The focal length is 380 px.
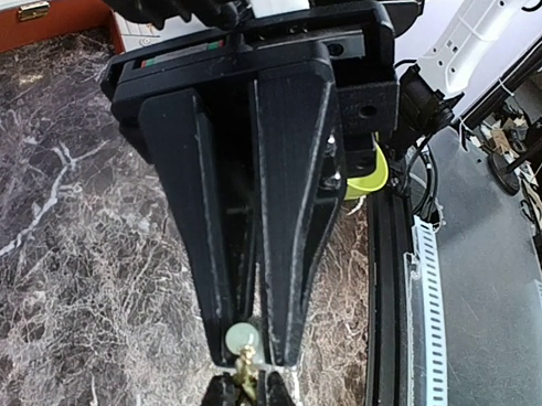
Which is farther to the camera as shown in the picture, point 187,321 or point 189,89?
point 187,321

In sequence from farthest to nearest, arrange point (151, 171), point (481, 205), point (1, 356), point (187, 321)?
point (481, 205), point (151, 171), point (187, 321), point (1, 356)

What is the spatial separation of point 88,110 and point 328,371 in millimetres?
347

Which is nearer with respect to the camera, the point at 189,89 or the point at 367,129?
the point at 189,89

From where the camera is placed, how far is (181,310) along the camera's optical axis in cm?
29.3

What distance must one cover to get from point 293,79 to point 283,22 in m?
0.026

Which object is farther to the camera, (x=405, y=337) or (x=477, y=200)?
(x=477, y=200)

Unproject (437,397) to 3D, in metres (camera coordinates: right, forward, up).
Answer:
(0.191, 0.363, -0.219)

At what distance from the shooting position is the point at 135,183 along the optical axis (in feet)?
1.094

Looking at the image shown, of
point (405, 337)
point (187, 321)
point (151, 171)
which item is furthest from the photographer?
point (405, 337)

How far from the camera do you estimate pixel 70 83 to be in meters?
0.355

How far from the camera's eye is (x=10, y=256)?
24.3 centimetres

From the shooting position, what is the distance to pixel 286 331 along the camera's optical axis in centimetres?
9.1

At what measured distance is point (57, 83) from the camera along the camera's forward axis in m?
0.347

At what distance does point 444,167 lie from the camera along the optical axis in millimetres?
641

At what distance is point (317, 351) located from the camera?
1.088ft

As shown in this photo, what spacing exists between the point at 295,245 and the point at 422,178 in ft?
1.755

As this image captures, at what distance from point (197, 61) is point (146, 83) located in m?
0.017

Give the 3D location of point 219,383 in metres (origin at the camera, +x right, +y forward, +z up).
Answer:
(-0.012, 0.085, -0.044)

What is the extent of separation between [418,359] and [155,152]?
1.282 ft

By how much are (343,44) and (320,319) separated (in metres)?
0.294

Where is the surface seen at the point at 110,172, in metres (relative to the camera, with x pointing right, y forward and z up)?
(-0.147, 0.327, 0.027)

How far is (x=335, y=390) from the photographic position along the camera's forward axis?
31.7cm
